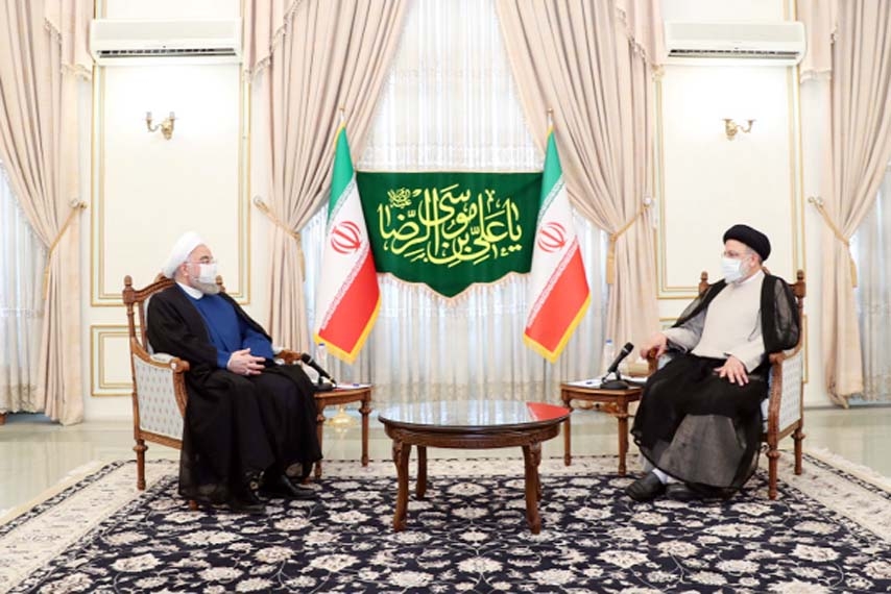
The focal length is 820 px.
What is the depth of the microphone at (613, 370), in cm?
409.0
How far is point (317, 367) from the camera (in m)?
4.109
